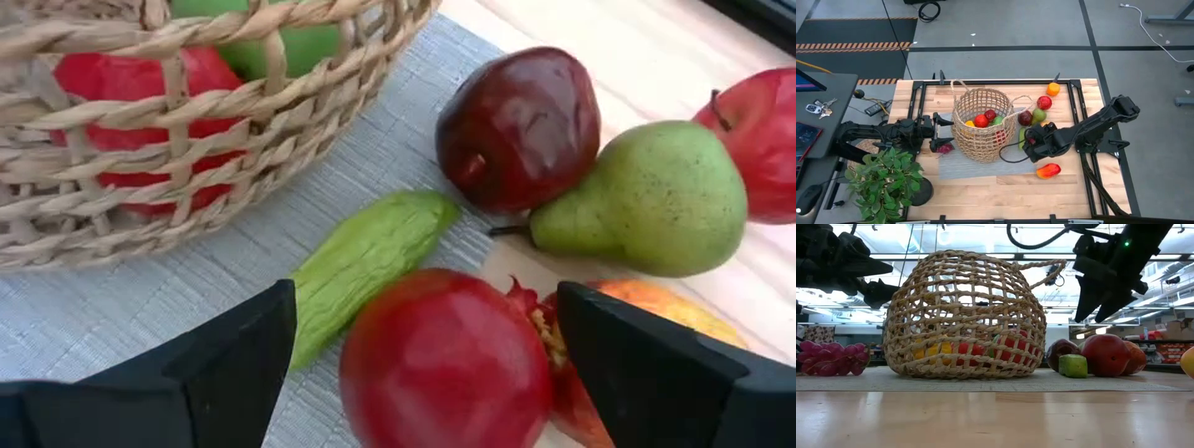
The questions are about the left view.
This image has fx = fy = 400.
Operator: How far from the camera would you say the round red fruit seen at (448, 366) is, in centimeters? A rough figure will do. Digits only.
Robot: 14
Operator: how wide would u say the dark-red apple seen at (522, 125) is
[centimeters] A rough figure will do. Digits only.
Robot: 8
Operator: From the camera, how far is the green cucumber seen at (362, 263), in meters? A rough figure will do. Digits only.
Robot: 0.18
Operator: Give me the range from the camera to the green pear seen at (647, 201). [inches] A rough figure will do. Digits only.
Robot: 7
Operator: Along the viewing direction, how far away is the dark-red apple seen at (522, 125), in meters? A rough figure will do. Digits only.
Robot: 0.18
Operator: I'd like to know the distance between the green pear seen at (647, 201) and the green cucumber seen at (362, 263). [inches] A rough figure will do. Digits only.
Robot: 5
